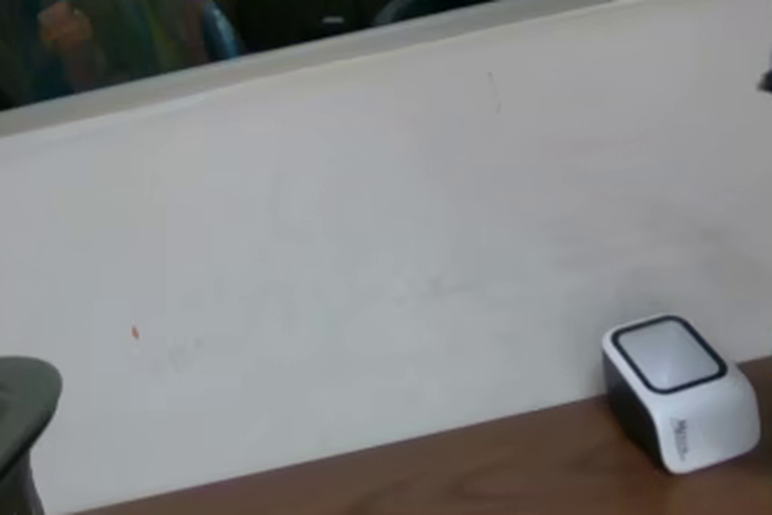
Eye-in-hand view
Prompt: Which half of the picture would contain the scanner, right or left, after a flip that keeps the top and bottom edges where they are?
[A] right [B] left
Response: B

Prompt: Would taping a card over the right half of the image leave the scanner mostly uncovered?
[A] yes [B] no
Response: B

